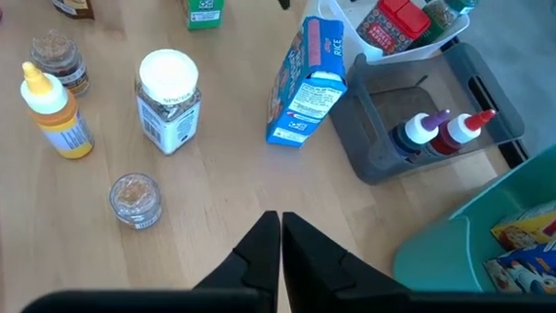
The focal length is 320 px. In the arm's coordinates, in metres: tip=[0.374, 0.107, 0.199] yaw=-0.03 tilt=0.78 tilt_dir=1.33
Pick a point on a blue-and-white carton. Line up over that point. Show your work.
Blue-and-white carton: pixel (309, 86)
Spot straight below the gripper: (216, 275)
Gap right in the picture ≈ 0.059 m
Gap up in the picture ≈ 0.146 m
Picture right, in the arm's axes = (cos(yaw), sin(yaw)) = (cos(-0.03), sin(-0.03)) = (1.000, -0.030)
Picture up, in the arm's axes = (-sin(yaw), cos(yaw)) = (0.030, 1.000)
Move = gap right * picture right + gap up * picture up = 0.059 * (1.000, -0.030) + 0.146 * (0.030, 1.000) = (0.063, 0.144) m
Goal = tip + move = (0.374, 0.107) + (0.063, 0.144) = (0.437, 0.251) m
Length of the move = sqrt(0.063^2 + 0.144^2) = 0.157 m
Lined up already (within 0.02 m)? 0.157 >= 0.02, so no
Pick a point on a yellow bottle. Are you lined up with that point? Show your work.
Yellow bottle: pixel (52, 101)
Spot straight below the gripper: (216, 275)
Gap right in the picture ≈ -0.138 m
Gap up in the picture ≈ 0.111 m
Picture right, in the arm's axes = (cos(yaw), sin(yaw)) = (cos(-0.03), sin(-0.03)) = (1.000, -0.030)
Picture up, in the arm's axes = (-sin(yaw), cos(yaw)) = (0.030, 1.000)
Move = gap right * picture right + gap up * picture up = -0.138 * (1.000, -0.030) + 0.111 * (0.030, 1.000) = (-0.135, 0.115) m
Goal = tip + move = (0.374, 0.107) + (-0.135, 0.115) = (0.239, 0.222) m
Length of the move = sqrt((-0.135)^2 + 0.115^2) = 0.177 m
Lined up (within 0.02 m)? 0.177 >= 0.02, so no
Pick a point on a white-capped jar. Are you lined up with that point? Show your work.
White-capped jar: pixel (168, 92)
Spot straight below the gripper: (216, 275)
Gap right in the picture ≈ -0.056 m
Gap up in the picture ≈ 0.124 m
Picture right, in the arm's axes = (cos(yaw), sin(yaw)) = (cos(-0.03), sin(-0.03)) = (1.000, -0.030)
Picture up, in the arm's axes = (-sin(yaw), cos(yaw)) = (0.030, 1.000)
Move = gap right * picture right + gap up * picture up = -0.056 * (1.000, -0.030) + 0.124 * (0.030, 1.000) = (-0.052, 0.126) m
Goal = tip + move = (0.374, 0.107) + (-0.052, 0.126) = (0.322, 0.233) m
Length of the move = sqrt((-0.052)^2 + 0.126^2) = 0.136 m
Lined up (within 0.02 m)? 0.136 >= 0.02, so no
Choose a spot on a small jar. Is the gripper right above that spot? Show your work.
Small jar: pixel (133, 194)
Spot straight below the gripper: (216, 275)
Gap right in the picture ≈ -0.077 m
Gap up in the picture ≈ 0.056 m
Picture right, in the arm's axes = (cos(yaw), sin(yaw)) = (cos(-0.03), sin(-0.03)) = (1.000, -0.030)
Picture up, in the arm's axes = (-sin(yaw), cos(yaw)) = (0.030, 1.000)
Move = gap right * picture right + gap up * picture up = -0.077 * (1.000, -0.030) + 0.056 * (0.030, 1.000) = (-0.075, 0.058) m
Goal = tip + move = (0.374, 0.107) + (-0.075, 0.058) = (0.299, 0.165) m
Length of the move = sqrt((-0.075)^2 + 0.058^2) = 0.095 m
Lined up (within 0.02 m)? 0.095 >= 0.02, so no
